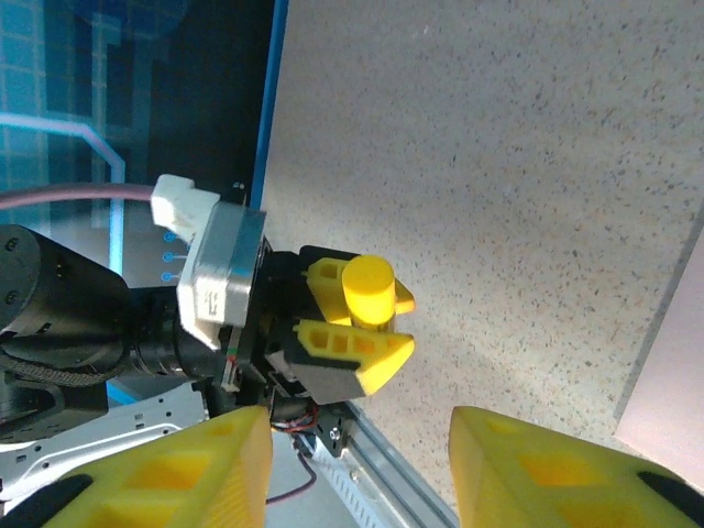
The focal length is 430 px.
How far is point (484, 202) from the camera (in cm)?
35.2
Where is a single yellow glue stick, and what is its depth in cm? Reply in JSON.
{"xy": [366, 290], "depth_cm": 20.3}
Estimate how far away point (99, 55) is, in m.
0.583
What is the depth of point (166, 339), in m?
0.243
